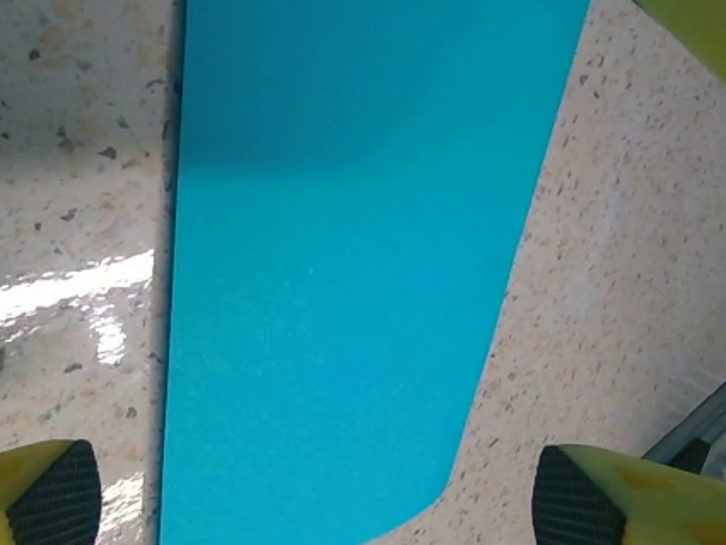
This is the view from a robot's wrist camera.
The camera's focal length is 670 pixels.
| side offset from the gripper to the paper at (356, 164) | 0.8cm to the right. |
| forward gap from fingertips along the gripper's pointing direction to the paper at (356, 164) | 6.3cm. |
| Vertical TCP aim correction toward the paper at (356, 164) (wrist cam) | Up. |
